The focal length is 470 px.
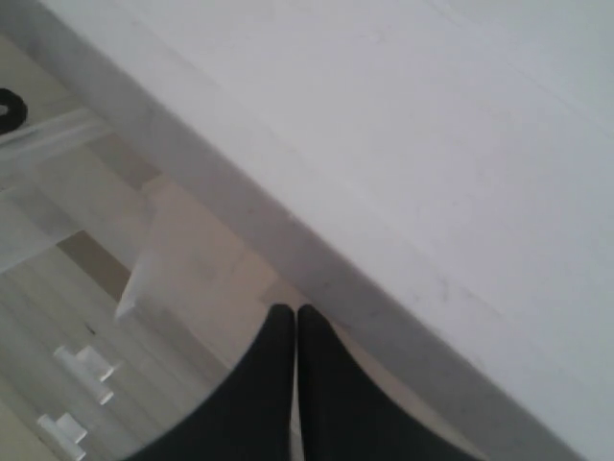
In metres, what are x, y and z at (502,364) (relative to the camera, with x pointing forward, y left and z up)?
(0.095, -0.039, -0.030)

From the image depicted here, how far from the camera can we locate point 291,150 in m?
0.106

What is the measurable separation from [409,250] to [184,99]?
0.058m

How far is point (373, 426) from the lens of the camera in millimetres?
67

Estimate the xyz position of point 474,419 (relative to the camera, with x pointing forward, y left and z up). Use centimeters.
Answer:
(9.7, -3.4, -4.2)

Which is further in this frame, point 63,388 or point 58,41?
point 63,388

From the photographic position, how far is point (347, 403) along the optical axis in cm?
7.4

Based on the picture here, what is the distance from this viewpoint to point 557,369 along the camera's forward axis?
101 millimetres

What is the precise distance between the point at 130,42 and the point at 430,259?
8.1cm

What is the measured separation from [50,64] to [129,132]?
0.024m

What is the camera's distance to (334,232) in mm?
96

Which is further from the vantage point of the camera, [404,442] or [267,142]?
[267,142]

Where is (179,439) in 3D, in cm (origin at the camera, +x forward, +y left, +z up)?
(6.3, 1.6, -3.0)

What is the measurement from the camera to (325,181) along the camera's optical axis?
0.344ft

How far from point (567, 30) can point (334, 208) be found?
9.20 inches

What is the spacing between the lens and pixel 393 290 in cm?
9.5

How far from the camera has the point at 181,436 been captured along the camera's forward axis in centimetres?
6.3

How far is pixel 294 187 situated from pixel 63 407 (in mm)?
191

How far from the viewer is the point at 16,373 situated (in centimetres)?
23.2

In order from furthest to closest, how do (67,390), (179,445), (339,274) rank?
(67,390) → (339,274) → (179,445)

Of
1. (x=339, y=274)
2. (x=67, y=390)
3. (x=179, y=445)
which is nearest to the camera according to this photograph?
(x=179, y=445)

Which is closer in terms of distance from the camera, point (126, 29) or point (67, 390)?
point (126, 29)

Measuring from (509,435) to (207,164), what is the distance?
0.082 metres
